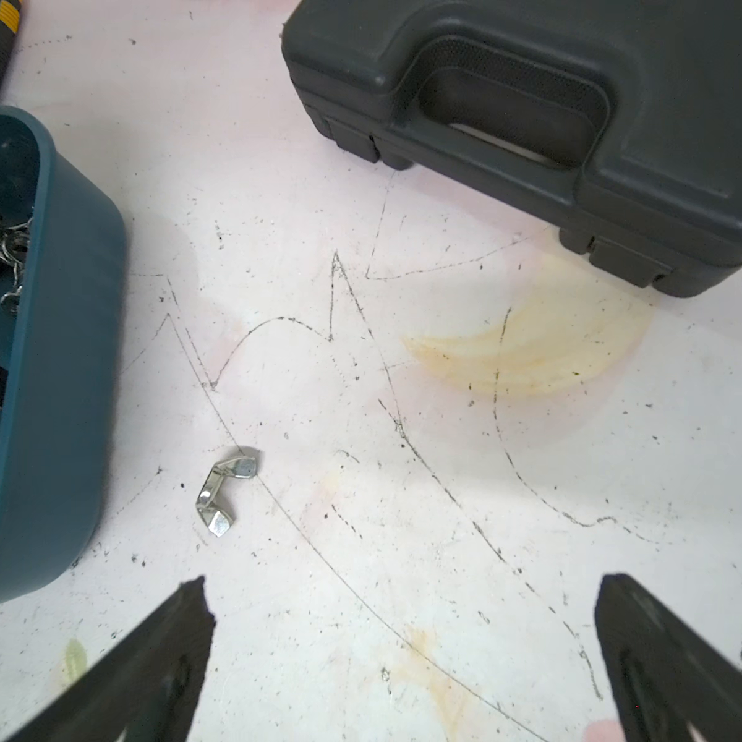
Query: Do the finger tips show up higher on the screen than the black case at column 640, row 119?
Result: no
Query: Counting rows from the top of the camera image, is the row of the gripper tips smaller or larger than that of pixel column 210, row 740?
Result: smaller
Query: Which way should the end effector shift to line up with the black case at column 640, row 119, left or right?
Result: right
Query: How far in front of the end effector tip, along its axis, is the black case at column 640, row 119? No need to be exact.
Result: about 5 inches
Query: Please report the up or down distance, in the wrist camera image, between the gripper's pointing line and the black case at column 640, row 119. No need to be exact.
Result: up 4 inches
